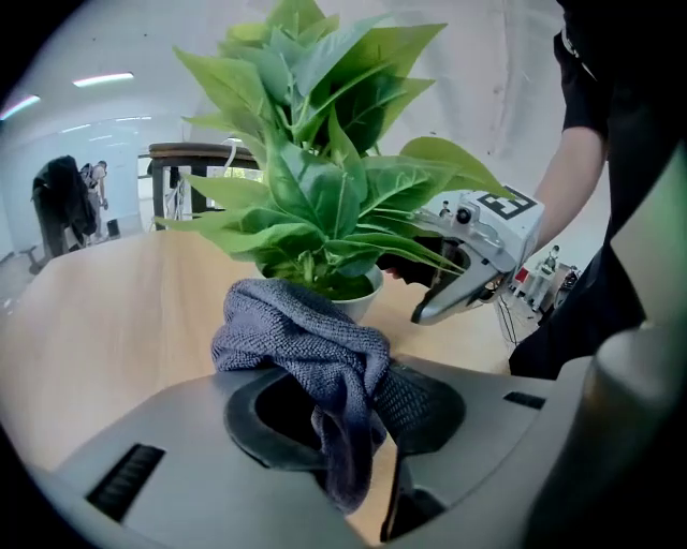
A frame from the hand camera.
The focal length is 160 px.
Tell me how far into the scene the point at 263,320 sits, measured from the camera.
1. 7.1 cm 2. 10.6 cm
1
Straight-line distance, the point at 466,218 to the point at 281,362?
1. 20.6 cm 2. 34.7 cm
1
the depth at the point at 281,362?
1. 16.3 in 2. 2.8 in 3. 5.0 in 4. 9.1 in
2
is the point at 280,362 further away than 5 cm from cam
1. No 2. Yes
2
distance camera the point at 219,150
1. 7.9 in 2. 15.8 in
2
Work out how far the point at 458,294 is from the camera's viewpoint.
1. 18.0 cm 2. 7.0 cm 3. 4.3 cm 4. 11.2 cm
4
